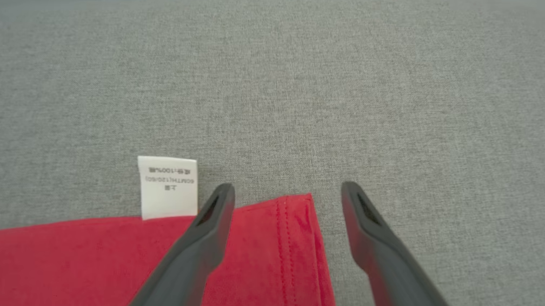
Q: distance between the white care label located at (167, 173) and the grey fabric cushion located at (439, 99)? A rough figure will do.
18 centimetres
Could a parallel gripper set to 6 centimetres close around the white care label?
yes
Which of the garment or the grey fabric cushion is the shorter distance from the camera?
the garment
